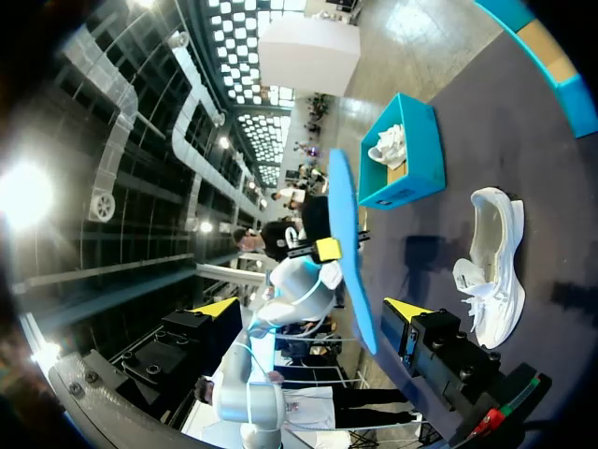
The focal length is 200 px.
Prompt: I'd like to know the distance between point x=307, y=344 and point x=345, y=108. I need it in metres.
Response: around 6.17m

Prompt: Give an estimate of the distance between point x=172, y=245 and point x=434, y=223. I need it in metres.
Response: around 6.72m

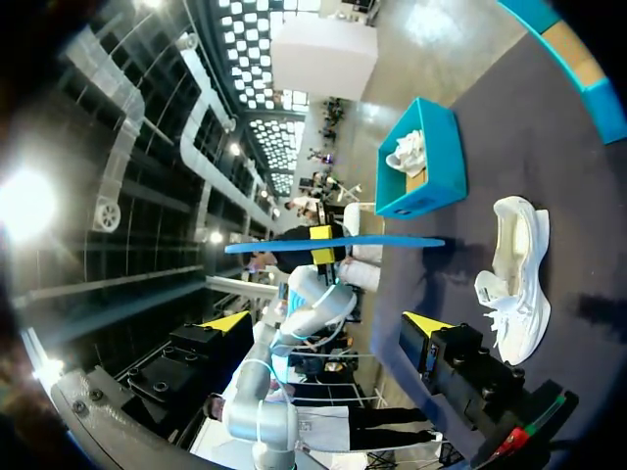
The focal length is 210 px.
Prompt: I'd like to know the distance between point x=313, y=169 and point x=369, y=374. I need it in metres.
Response: around 6.84m

Prompt: Give an estimate of the distance between point x=393, y=335 and point x=191, y=192. I need it in metres.
Response: around 6.45m

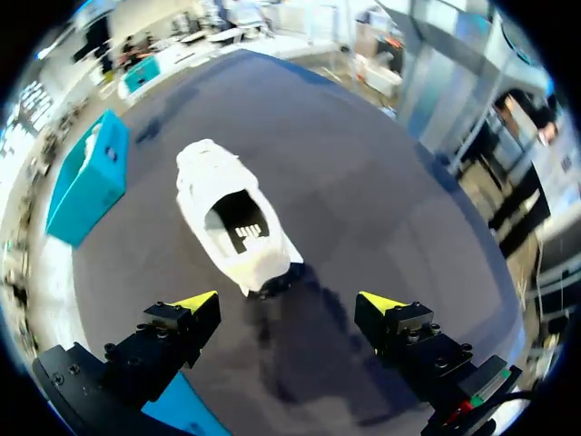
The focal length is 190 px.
Prompt: I'd like to know the distance between point x=212, y=160 and point x=229, y=244. I need it in metres.
Response: around 0.11m

Prompt: Give an estimate of the distance between point x=340, y=155 and point x=406, y=93. I need it in metres.
Response: around 0.57m

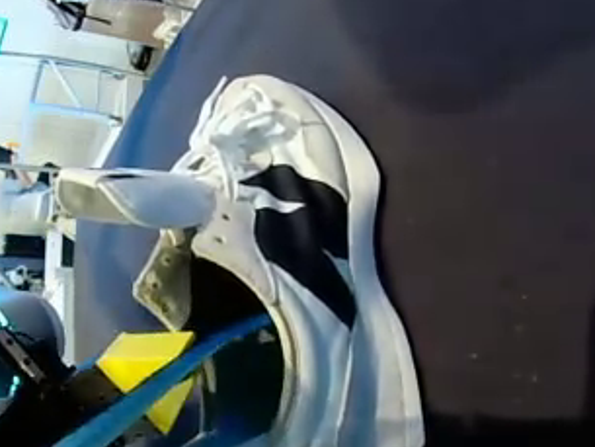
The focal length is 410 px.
Prompt: I'd like to know the distance between point x=449, y=174 and point x=168, y=112. I need it in metres.
Response: around 0.44m

Prompt: Give an estimate of the distance between point x=482, y=284 and point x=303, y=330. I need it in metres.
Response: around 0.09m

